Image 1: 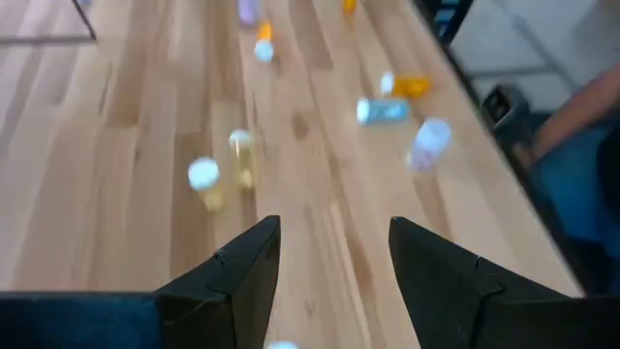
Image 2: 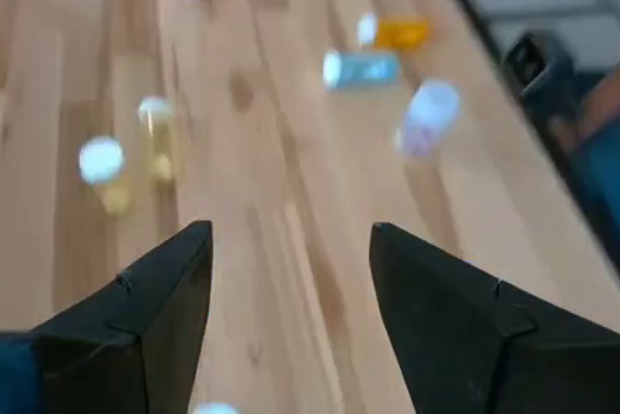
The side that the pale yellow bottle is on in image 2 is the left.
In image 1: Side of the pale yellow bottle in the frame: left.
